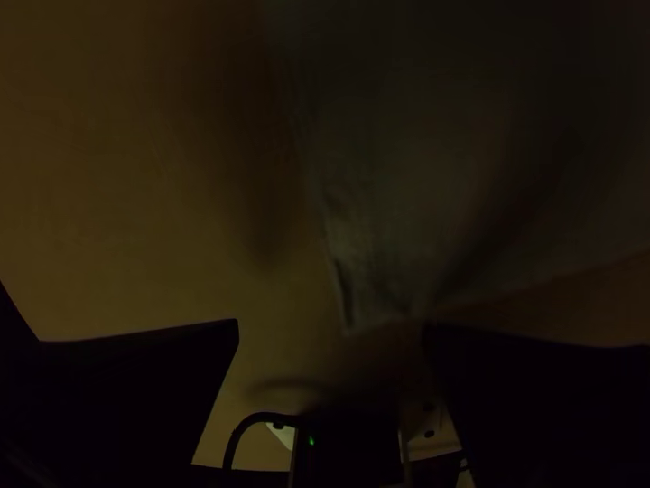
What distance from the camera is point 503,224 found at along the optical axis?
108 millimetres

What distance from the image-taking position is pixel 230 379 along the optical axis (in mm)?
160

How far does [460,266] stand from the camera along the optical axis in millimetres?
118

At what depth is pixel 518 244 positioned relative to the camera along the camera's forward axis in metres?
0.112

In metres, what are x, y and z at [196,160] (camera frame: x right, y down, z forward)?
(-0.047, -0.031, 0.105)

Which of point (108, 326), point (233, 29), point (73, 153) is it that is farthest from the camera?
point (108, 326)

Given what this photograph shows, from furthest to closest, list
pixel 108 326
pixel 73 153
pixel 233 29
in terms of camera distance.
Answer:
pixel 108 326
pixel 73 153
pixel 233 29

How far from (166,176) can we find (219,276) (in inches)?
1.86

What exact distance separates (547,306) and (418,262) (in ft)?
0.262

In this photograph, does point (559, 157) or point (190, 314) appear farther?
point (190, 314)

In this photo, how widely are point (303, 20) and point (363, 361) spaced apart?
0.147 meters

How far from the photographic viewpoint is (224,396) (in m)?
0.169

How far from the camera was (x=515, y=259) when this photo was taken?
11.5cm

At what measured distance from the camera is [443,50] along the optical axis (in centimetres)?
8.1

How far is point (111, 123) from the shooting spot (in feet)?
0.320

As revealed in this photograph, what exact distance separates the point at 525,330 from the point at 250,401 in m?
0.162

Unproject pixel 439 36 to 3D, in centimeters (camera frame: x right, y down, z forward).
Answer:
(3.6, -6.7, 7.9)

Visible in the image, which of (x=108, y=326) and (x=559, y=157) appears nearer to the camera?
(x=559, y=157)

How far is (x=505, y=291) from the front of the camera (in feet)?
0.403

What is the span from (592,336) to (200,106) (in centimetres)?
24.1

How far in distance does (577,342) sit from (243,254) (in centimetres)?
19.7

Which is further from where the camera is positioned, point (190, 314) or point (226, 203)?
point (190, 314)

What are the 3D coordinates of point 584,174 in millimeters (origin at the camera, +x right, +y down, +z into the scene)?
(108, -30, 95)
